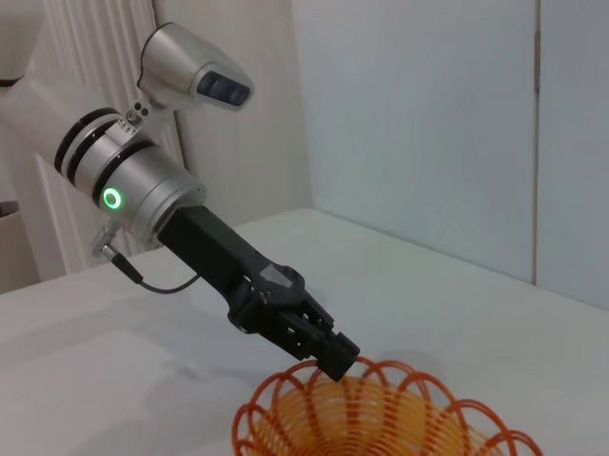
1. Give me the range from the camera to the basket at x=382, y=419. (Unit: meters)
0.358 m
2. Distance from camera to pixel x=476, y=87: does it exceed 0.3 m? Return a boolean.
true
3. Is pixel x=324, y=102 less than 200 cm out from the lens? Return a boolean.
true
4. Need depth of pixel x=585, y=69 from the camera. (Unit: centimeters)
44.5 cm
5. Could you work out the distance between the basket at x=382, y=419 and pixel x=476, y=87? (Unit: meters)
0.332 m
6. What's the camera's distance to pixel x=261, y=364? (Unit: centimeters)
47.4 cm
